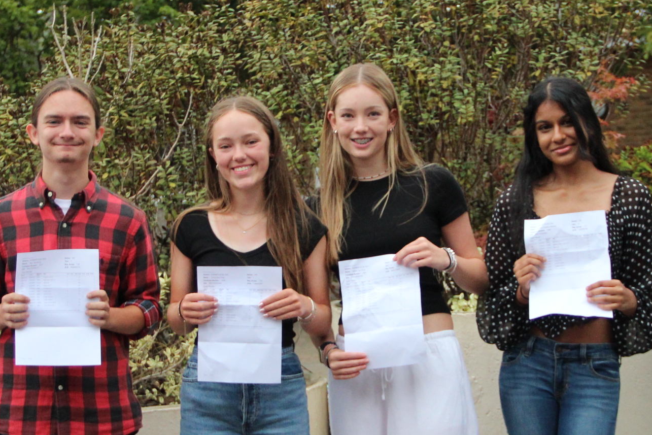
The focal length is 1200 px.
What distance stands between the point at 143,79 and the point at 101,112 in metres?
0.52

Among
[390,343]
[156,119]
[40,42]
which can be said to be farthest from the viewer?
[40,42]

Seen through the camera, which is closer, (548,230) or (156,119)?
(548,230)

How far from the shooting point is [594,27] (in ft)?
21.6

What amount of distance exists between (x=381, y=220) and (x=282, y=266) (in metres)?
0.36

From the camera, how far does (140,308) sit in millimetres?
3920

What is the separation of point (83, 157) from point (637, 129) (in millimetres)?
19212

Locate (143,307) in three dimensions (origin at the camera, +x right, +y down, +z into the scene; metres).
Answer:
(-0.60, 0.30, 3.94)

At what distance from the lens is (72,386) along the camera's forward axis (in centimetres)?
383

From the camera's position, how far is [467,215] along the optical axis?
4020 mm

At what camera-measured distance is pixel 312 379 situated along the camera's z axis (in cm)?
536

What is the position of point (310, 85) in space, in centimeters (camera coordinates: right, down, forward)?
(-8, -70, 647)

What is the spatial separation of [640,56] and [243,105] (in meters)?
3.68

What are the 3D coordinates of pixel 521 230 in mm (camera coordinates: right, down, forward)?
(657, 45, 4031)

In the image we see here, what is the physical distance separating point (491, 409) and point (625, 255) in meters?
0.99

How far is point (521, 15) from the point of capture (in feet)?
21.3

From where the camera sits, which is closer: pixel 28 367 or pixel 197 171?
pixel 28 367

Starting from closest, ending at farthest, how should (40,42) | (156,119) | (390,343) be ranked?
(390,343) → (156,119) → (40,42)

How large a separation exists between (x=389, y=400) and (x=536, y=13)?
3140 millimetres

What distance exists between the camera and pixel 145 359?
497cm

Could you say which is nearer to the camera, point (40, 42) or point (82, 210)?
point (82, 210)

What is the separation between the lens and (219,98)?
6.59 m

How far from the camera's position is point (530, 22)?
6468mm
